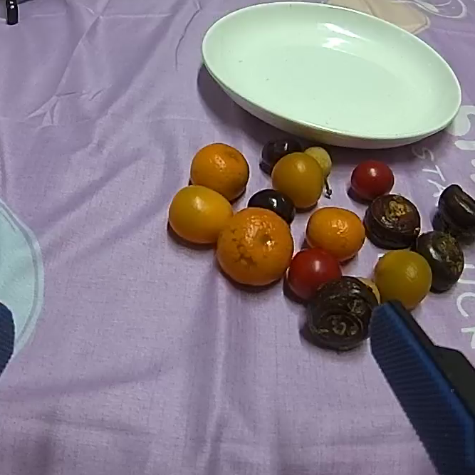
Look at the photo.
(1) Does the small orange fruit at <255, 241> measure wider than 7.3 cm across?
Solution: nope
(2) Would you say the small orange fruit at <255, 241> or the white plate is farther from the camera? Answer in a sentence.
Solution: Given the small orange fruit at <255, 241> and the white plate, the farther one from the lens is the white plate.
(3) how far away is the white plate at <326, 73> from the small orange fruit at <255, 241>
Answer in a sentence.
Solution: The actual distance between the small orange fruit at <255, 241> and the white plate at <326, 73> is close to 24.7 cm.
